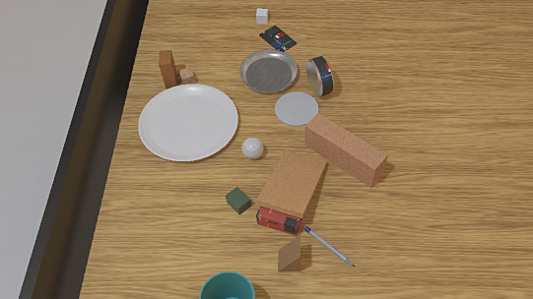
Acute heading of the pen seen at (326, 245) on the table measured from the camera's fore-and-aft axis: 43 deg
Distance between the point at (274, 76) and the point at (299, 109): 4.5 inches
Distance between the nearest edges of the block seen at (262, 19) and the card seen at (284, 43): 0.6 inches
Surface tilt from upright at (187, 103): 90 deg
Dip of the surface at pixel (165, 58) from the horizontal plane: 1 deg
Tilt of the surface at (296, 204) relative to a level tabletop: 16 deg
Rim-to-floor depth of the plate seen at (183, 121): 0.5 inches
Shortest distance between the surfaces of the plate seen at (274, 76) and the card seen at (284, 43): 0.6 inches
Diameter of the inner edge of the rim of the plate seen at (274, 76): 5.1 inches
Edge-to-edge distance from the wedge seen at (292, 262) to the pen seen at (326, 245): 1.4 inches
